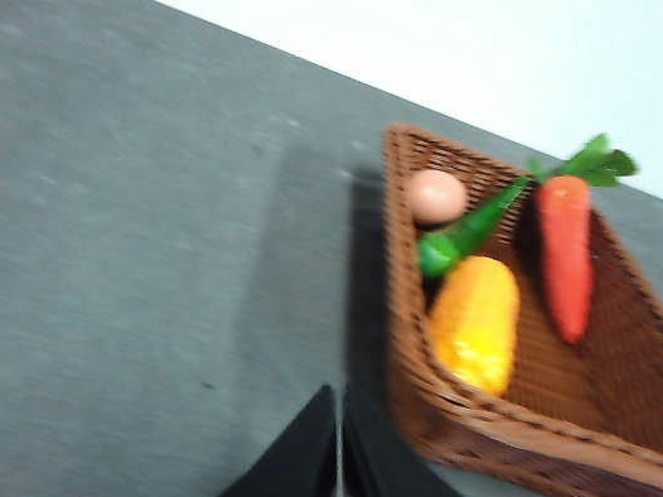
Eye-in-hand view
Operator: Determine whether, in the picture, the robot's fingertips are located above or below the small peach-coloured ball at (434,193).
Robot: below
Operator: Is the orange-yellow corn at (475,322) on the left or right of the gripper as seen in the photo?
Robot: right
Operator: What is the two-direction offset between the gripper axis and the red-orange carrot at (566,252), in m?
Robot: 0.166 right; 0.071 down
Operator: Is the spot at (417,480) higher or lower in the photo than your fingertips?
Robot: lower
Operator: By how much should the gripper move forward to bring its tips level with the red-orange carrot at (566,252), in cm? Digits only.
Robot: 29.4
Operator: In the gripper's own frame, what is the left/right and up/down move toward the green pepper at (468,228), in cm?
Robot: 9.1 right; 5.1 down
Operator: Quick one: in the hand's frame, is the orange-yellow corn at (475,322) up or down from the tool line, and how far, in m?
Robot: 0.056 down
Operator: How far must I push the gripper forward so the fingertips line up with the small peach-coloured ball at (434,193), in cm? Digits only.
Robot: 31.6
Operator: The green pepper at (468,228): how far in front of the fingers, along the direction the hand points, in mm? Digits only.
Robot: 289
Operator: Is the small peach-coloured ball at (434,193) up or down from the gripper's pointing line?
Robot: down
